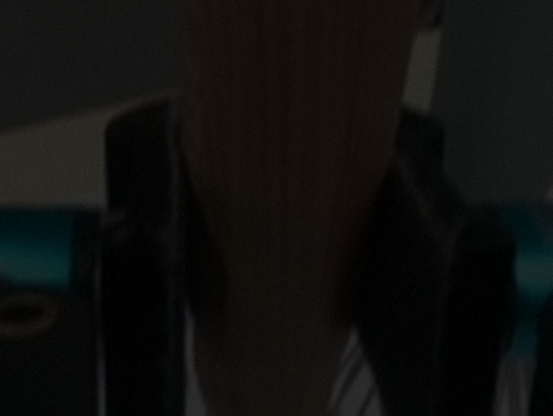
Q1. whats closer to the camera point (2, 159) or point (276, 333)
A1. Point (276, 333).

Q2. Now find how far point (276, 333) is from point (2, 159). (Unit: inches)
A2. 21.7 inches.

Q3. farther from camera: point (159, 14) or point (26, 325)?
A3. Point (159, 14).

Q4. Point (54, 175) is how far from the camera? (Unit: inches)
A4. 23.6 inches.

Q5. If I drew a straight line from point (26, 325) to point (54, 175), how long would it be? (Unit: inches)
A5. 21.5 inches.

